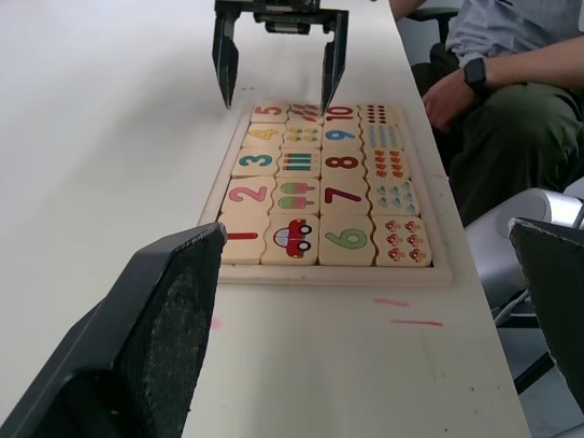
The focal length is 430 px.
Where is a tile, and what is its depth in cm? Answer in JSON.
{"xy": [346, 244], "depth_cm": 21.7}
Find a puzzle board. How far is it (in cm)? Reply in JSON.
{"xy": [321, 197], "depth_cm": 24.8}
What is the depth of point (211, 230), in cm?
8.9
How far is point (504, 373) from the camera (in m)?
0.166
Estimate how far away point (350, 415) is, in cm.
15.1
